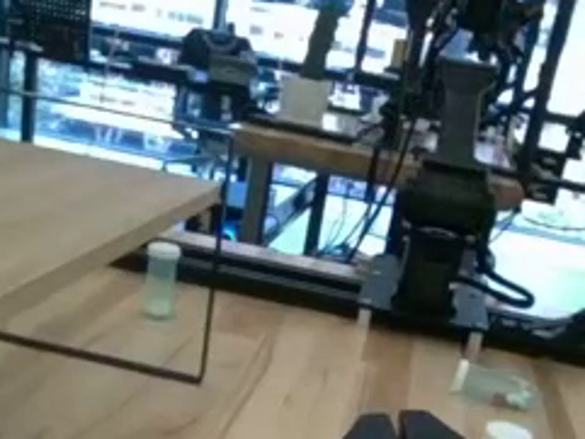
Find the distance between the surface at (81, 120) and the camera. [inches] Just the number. 166.5
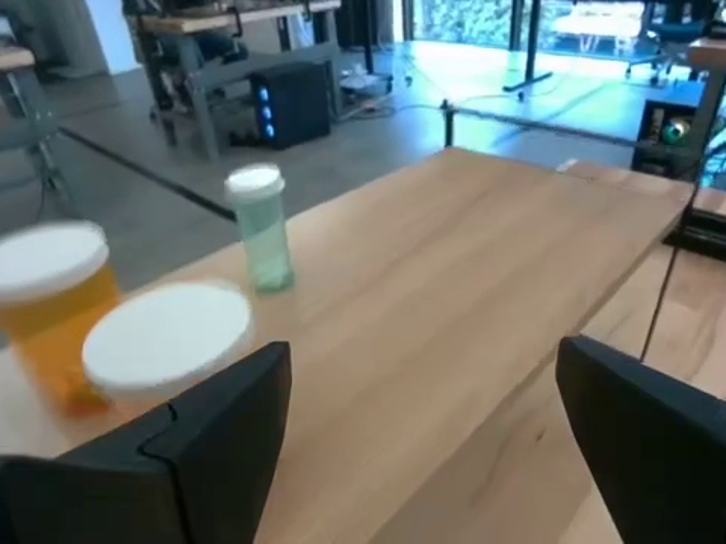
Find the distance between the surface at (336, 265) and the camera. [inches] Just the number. 11.2
